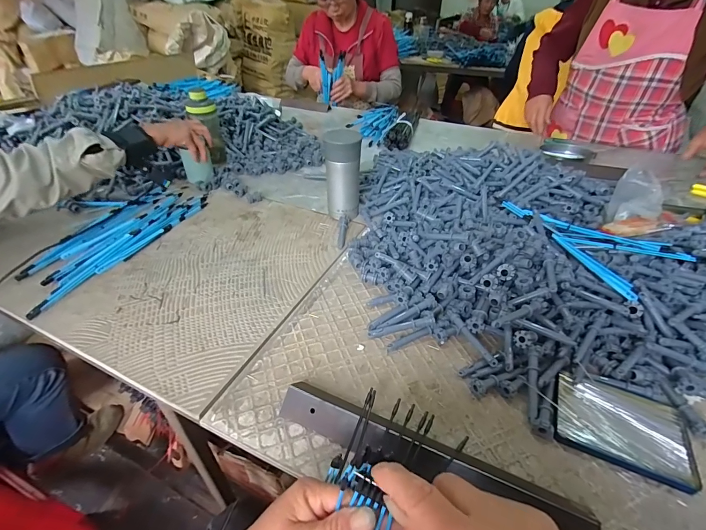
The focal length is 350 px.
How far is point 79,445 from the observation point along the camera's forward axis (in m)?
0.94

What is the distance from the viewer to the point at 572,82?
1.09m

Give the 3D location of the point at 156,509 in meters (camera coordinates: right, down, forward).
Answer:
(-0.521, 0.648, 0.936)

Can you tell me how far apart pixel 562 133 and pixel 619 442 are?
106.6cm

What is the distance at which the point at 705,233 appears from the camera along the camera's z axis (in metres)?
0.56

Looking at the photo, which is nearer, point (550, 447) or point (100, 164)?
point (550, 447)

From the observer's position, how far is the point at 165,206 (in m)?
0.75

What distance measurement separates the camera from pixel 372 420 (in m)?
0.37

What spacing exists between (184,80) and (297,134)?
0.78 metres

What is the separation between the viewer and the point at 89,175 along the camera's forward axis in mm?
632

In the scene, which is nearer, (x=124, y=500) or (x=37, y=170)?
(x=37, y=170)

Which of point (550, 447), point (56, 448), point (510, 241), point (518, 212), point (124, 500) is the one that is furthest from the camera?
point (124, 500)

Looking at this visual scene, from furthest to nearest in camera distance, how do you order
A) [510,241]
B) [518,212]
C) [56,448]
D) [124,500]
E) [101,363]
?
[124,500], [56,448], [518,212], [510,241], [101,363]

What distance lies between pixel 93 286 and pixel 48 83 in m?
0.96

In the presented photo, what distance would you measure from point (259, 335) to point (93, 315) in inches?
9.79

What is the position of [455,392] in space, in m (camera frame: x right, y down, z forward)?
(0.125, 0.156, 0.431)

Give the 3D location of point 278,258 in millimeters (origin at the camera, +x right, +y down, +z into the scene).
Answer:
(-135, -11, 642)

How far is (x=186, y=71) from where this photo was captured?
1516 millimetres

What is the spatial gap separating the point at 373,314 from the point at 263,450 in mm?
237

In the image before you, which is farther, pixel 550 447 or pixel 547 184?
pixel 547 184

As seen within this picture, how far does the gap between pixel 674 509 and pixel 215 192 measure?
2.930ft

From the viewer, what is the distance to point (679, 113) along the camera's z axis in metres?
1.00

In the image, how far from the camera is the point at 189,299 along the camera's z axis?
1.812ft
